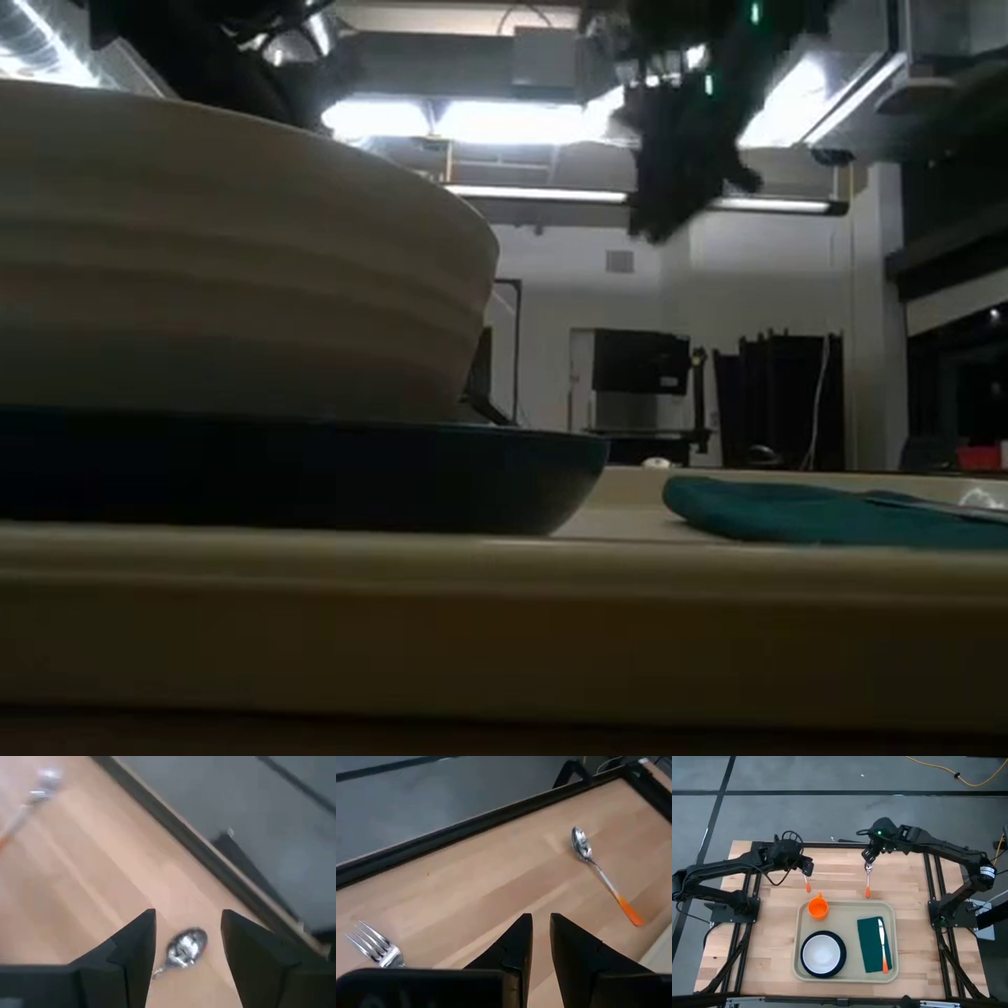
### How far do you reckon pixel [415, 938] is from the fork at pixel [375, 948], in mm? A rough figure will do. Leave out the unit.
44

### is the fork at pixel [375, 948] closer than 500 mm to the camera
yes

### I wonder if pixel [415, 938] is further away from the camera than pixel [562, 903].
no

### Depth comparison between pixel [537, 843] and pixel [346, 980]: which is farther?
pixel [537, 843]

### How far away does pixel [461, 786] sit from the point where this was shot, in mm? A rough figure will do. Leave out the unit.
1706

